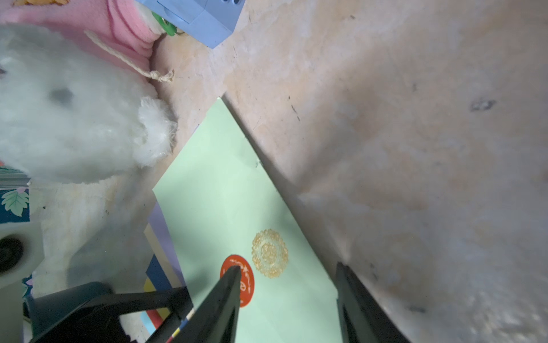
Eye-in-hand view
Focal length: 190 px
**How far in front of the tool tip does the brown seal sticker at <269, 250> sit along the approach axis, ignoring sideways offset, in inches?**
about 1.1 inches

